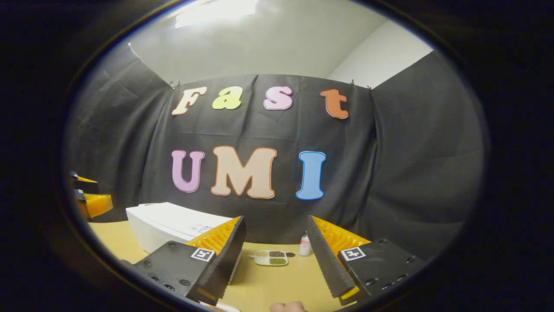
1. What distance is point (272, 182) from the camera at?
76.3 cm
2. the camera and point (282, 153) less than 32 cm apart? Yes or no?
no
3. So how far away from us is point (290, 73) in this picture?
159.0 cm
